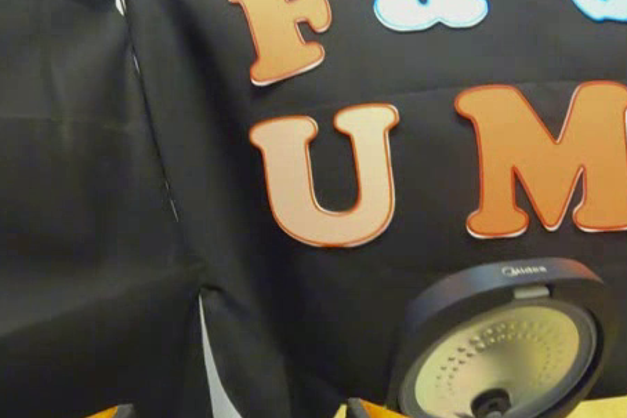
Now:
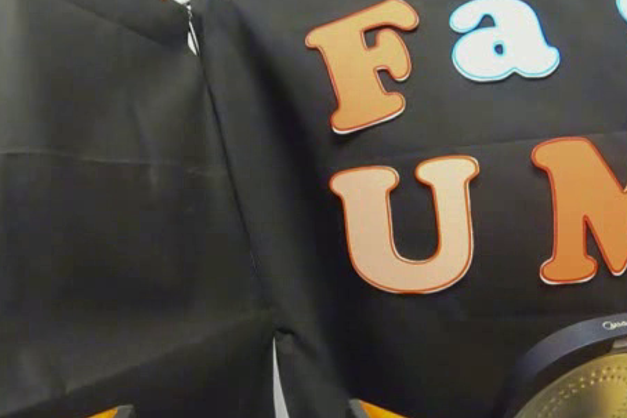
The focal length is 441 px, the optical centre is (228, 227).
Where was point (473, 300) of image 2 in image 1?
[397, 254]
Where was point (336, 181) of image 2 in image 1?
[255, 133]
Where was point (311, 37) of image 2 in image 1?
out of view
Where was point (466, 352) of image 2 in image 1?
[394, 309]
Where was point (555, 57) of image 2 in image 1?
[483, 7]
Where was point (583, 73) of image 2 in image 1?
[513, 23]
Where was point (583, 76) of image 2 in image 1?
[513, 26]
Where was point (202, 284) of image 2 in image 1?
[117, 241]
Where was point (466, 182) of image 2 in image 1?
[385, 131]
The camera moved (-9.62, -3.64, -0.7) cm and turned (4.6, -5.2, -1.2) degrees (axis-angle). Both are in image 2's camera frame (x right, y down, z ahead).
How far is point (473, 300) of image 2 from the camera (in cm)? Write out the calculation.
Same point in image 1: (397, 254)
Lens distortion: too large to triangulate
Estimated depth ≈ 83.6 cm
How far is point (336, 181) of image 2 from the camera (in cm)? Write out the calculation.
Same point in image 1: (255, 133)
Lens distortion: too large to triangulate
Estimated depth ≈ 102.3 cm
